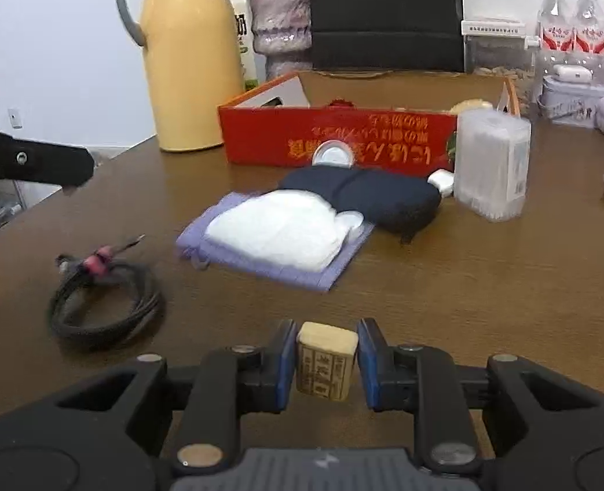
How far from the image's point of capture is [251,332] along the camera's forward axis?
261 mm

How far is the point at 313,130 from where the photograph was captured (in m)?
0.439

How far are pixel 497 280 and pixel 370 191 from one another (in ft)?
0.415

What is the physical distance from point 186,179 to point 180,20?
0.208 meters

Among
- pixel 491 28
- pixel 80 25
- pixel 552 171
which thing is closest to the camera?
pixel 552 171

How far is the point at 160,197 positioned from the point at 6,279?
19.0 cm

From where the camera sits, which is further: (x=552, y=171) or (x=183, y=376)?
(x=552, y=171)

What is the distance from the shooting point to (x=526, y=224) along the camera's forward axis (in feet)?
1.072

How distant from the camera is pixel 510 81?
489 mm

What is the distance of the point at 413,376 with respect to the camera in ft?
0.302

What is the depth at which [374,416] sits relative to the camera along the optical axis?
0.198m

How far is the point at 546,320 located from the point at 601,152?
0.354 metres

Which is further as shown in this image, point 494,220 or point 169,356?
point 494,220

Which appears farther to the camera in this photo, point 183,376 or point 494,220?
point 494,220

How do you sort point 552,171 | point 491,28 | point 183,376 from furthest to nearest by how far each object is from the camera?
1. point 491,28
2. point 552,171
3. point 183,376

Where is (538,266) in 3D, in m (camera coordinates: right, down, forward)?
(0.170, 0.017, 0.278)

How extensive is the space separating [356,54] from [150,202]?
17.02 inches

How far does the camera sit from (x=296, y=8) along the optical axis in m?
0.664

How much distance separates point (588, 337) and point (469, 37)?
0.506m

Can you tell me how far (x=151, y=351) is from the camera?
25.3 centimetres

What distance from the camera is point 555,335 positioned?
22.1 centimetres

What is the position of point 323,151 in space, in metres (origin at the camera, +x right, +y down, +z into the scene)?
(0.022, -0.096, 0.435)

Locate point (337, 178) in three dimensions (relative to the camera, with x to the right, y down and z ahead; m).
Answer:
(0.031, -0.058, 0.368)
